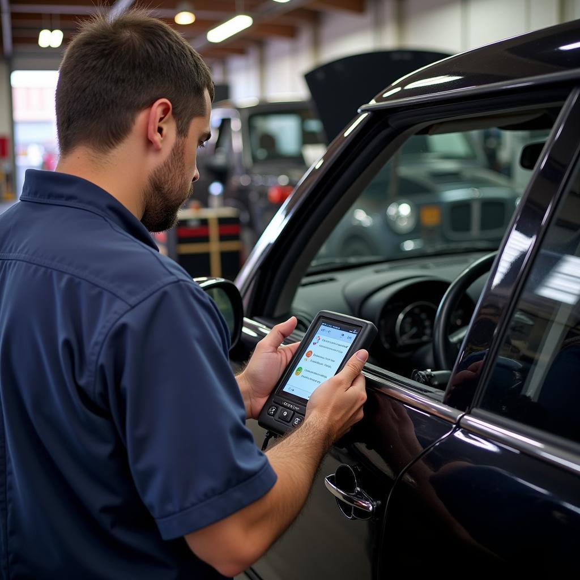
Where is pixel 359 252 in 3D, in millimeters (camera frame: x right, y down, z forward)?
(651, -353, 6629)

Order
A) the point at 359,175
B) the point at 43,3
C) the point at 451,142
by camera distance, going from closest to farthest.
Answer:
the point at 359,175
the point at 451,142
the point at 43,3

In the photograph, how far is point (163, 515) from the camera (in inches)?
37.9

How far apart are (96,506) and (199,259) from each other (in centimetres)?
658

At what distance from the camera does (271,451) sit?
3.90ft

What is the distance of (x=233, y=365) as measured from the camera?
192 centimetres

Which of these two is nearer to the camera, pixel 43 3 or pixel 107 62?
pixel 107 62

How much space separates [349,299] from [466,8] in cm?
1110

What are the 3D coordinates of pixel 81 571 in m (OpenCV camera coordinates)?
(-0.31, 0.42, 1.05)

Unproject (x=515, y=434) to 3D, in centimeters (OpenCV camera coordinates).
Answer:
(35, 22, 108)

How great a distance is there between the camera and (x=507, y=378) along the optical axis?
1146mm

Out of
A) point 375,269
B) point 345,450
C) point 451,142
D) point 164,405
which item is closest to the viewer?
point 164,405

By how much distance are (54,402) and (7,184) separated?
21.4m

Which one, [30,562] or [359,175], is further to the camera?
[359,175]

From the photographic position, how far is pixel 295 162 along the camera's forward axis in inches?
332

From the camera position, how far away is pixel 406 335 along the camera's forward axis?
2.18m

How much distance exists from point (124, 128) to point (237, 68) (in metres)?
22.9

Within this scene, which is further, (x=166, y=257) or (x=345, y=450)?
(x=345, y=450)

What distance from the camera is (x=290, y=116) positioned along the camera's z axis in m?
8.55

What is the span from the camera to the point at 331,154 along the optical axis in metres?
1.74

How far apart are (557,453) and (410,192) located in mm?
5665

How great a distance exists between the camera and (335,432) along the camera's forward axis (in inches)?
49.3

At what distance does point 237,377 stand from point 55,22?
757 inches
